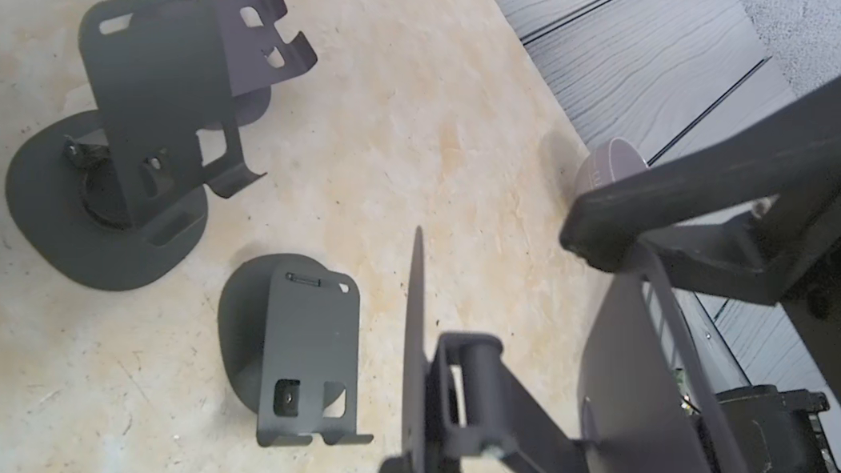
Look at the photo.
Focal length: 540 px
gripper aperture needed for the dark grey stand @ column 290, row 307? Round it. 7 cm.
